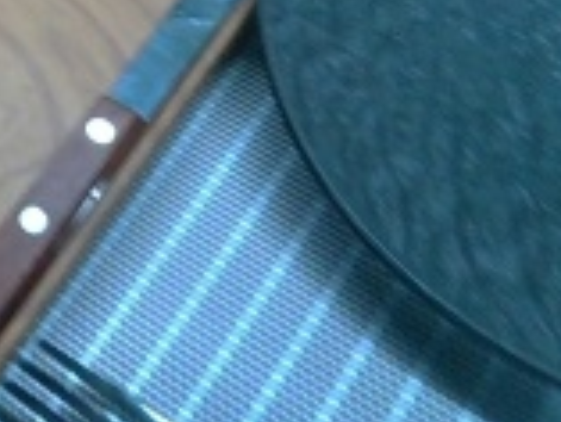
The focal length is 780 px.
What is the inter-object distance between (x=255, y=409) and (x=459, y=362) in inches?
1.81

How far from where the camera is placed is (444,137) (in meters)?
0.18

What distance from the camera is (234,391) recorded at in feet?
0.57

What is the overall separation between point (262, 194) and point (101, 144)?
1.63 inches

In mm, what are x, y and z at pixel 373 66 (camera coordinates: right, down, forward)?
(21, -34, 188)

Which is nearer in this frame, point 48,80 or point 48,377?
point 48,377

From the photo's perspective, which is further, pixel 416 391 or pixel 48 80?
pixel 48 80

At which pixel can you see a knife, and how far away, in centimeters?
[69, 223], 17.8 centimeters

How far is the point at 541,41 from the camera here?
0.20 metres

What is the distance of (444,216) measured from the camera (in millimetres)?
173

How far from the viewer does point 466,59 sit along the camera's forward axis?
0.637ft

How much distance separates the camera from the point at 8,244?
174 mm

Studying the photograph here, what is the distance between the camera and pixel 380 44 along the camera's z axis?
19.1 cm

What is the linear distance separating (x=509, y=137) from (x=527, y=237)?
2.5cm

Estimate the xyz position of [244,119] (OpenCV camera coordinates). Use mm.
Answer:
(-10, -24, 201)

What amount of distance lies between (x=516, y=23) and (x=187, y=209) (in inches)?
3.68

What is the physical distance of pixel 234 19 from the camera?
19.6 centimetres
